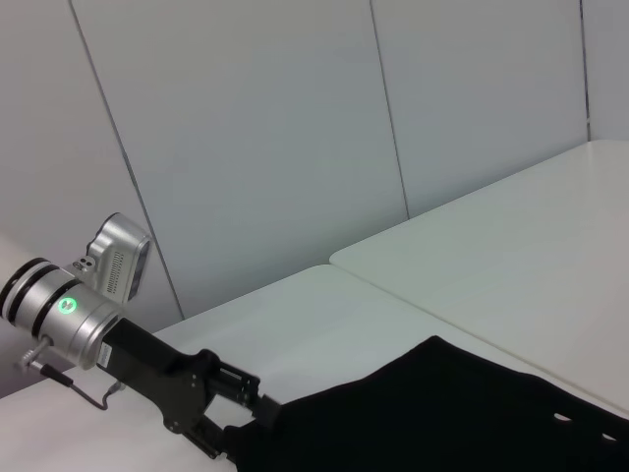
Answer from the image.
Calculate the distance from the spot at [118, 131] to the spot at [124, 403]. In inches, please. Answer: 13.3 inches
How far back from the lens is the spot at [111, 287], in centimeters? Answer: 54.5 centimeters
